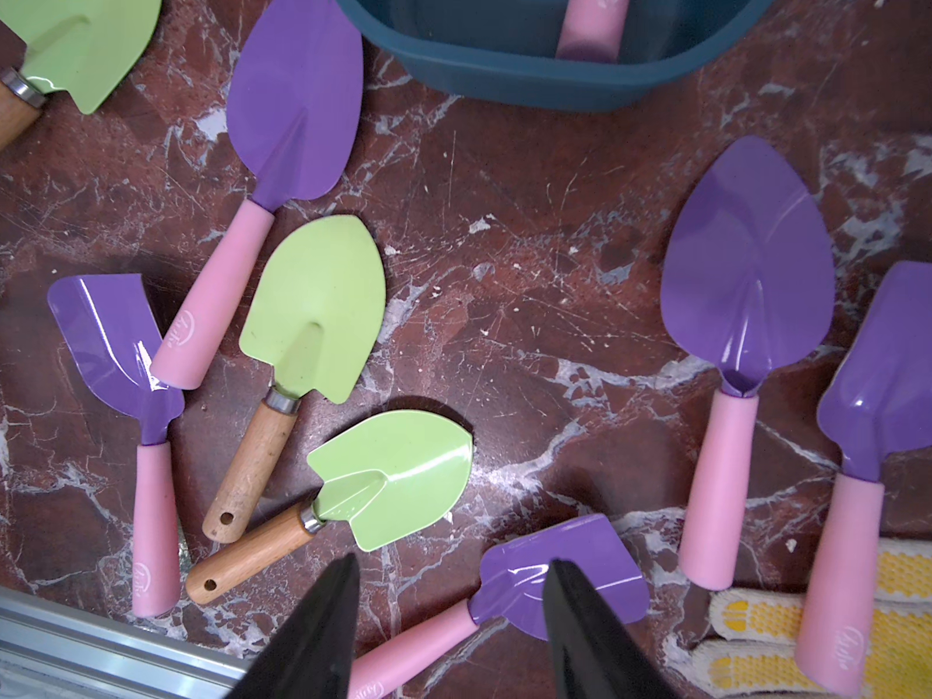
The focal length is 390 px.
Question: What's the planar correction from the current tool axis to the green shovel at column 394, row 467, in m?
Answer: left 0.036 m, down 0.080 m

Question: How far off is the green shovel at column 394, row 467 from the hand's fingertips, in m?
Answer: about 0.153 m

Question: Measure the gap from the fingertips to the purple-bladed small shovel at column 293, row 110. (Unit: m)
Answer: about 0.219 m

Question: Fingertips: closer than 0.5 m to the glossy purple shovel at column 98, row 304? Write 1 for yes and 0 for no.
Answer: 1

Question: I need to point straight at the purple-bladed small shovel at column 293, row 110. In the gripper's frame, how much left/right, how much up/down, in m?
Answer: left 0.084 m, up 0.101 m

